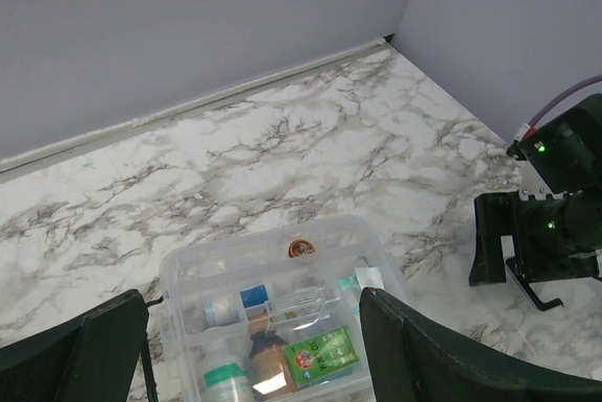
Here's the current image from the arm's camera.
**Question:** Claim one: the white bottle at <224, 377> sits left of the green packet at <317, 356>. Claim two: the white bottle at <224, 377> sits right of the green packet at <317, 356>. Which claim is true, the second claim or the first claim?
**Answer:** the first claim

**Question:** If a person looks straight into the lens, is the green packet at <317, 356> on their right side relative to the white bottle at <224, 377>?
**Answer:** no

